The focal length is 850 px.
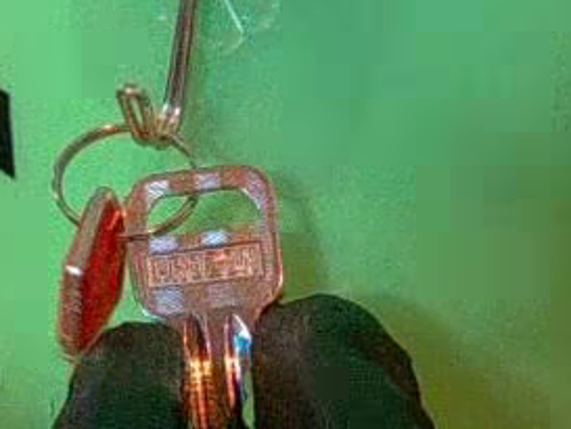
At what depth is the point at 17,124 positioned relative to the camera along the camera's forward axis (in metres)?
0.153

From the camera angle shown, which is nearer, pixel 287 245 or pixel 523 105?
pixel 523 105

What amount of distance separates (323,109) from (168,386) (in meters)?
0.042

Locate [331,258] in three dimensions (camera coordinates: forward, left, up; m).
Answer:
(0.112, -0.006, -0.006)

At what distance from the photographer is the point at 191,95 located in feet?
0.394

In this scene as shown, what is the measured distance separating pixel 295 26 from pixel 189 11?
17 mm

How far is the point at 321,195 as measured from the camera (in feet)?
0.363

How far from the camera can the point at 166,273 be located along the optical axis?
107 mm

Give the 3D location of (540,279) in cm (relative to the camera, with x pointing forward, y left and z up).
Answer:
(9.5, -2.7, -0.7)

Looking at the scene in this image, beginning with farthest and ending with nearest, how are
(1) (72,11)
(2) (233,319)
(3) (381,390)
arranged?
(1) (72,11)
(2) (233,319)
(3) (381,390)

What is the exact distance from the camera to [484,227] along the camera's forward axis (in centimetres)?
9.7

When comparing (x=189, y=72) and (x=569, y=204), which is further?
(x=189, y=72)

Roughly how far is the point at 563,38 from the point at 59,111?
0.086 meters

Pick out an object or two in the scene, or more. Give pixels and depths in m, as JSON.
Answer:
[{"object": "glossy red plastic tag", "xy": [88, 273], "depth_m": 0.102}]

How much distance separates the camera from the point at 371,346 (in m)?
0.091

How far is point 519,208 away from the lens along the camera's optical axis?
94 mm

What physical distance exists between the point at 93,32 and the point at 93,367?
65 mm

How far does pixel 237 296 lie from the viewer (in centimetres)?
10.7
